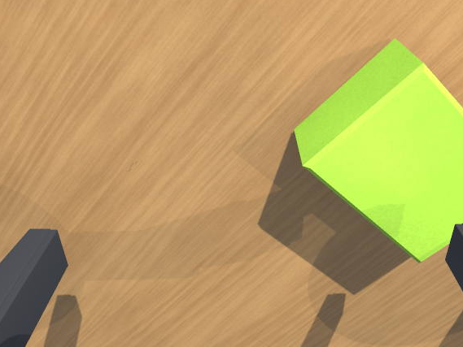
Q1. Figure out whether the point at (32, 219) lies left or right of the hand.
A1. left

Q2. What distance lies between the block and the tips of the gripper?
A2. approx. 4.4 cm

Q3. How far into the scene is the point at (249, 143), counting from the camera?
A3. approx. 13.1 cm

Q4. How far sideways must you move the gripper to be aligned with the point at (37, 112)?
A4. left: 6.4 cm

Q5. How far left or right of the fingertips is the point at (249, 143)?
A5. left: 0.2 cm

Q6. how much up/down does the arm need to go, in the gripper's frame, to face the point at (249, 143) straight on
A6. up: 0.8 cm

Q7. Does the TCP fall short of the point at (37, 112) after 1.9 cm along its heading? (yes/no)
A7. yes

